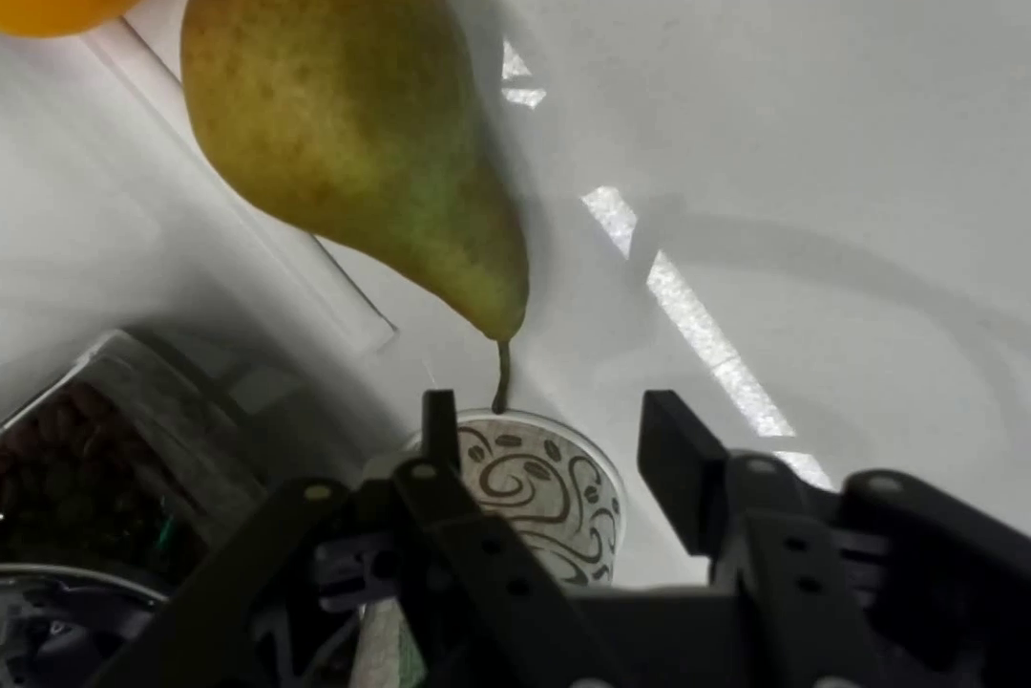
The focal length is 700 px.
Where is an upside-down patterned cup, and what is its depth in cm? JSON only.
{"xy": [535, 487], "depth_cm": 21.4}
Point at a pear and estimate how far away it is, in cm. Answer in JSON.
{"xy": [381, 143], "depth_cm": 14.5}
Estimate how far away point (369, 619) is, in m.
0.197
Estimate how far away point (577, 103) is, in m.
0.184
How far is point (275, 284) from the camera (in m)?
0.232
